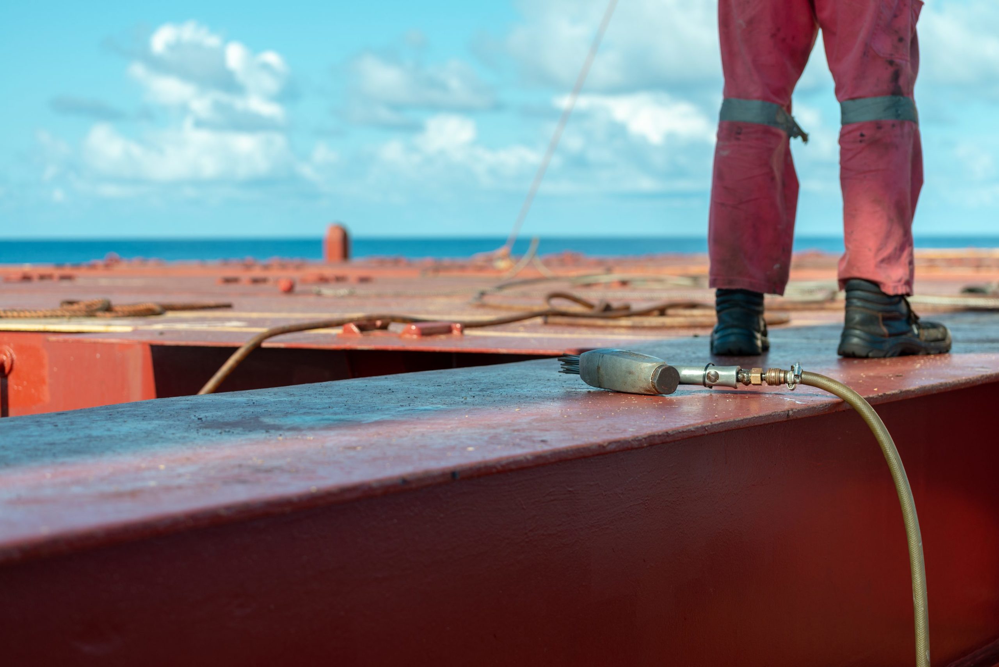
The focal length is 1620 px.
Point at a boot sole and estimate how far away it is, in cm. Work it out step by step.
Location: (887, 345)
Opposite edges: (839, 344), (949, 347)
Apparent size = √((949 − 839)² + (347 − 344)²) = 110 px
Real size ≈ 22.2 cm
Distance = focal length × real size ÷ apparent size = 1620 × 22.2 ÷ 110 = 326.9 cm
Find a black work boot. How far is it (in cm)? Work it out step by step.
Location: (886, 326)
Opposite edges: (846, 312), (949, 347)
Apparent size = √((949 − 846)² + (347 − 312)²) = 109 px
Real size ≈ 22.2 cm
Distance = focal length × real size ÷ apparent size = 1620 × 22.2 ÷ 109 = 329.9 cm
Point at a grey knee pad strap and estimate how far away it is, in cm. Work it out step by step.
Location: (760, 115)
Opposite edges: (721, 104), (807, 135)
Apparent size = √((807 − 721)² + (135 − 104)²) = 91 px
Real size ≈ 19.5 cm
Distance = focal length × real size ÷ apparent size = 1620 × 19.5 ÷ 91 = 347.1 cm
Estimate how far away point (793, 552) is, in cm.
269.7
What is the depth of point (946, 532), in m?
3.017
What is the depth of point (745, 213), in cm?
347.2
